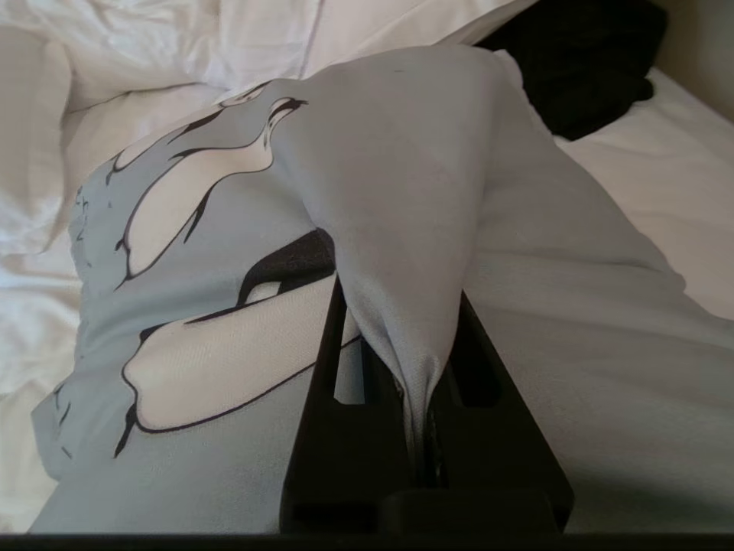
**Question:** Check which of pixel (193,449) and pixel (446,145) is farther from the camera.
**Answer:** pixel (446,145)

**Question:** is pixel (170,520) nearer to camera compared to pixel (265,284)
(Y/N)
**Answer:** Y

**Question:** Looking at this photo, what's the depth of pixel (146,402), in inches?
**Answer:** 5.3 inches

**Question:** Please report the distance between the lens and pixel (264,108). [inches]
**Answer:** 8.4 inches

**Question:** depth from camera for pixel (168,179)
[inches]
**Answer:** 8.6 inches

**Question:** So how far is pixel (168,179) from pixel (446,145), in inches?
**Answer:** 5.1 inches

